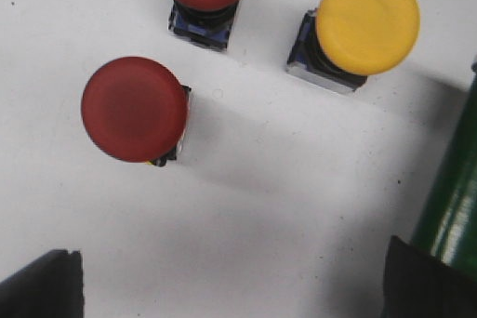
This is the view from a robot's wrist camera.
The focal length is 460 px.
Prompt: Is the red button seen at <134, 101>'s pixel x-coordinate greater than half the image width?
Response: No

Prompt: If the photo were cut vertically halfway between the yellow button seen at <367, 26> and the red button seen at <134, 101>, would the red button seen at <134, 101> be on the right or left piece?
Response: Left

